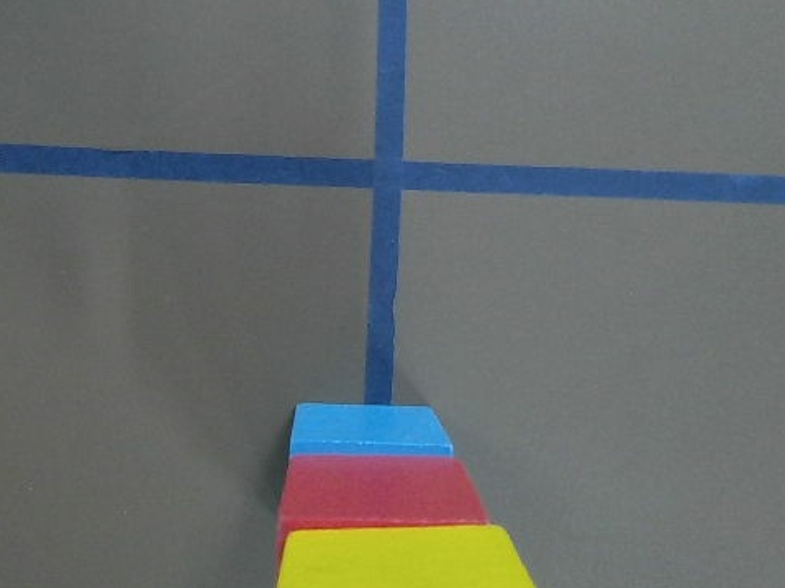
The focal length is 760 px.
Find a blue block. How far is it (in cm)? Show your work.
Location: (325, 428)
Endpoints: (292, 429), (443, 429)
Apparent size = 443 - 292 = 151 px
Physical size ~ 4.8 cm
Distance = focal length * physical size / apparent size = 760 * 4.8 / 151 = 24.2 cm
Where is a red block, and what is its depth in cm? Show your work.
Location: (333, 490)
Endpoints: (281, 508), (469, 477)
Apparent size = sqrt((469 - 281)**2 + (508 - 477)**2) = 191 px
Physical size ~ 5.2 cm
Distance = focal length * physical size / apparent size = 760 * 5.2 / 191 = 20.7 cm
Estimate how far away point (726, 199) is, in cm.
27.1
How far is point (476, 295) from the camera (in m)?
0.271
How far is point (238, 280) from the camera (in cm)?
26.9
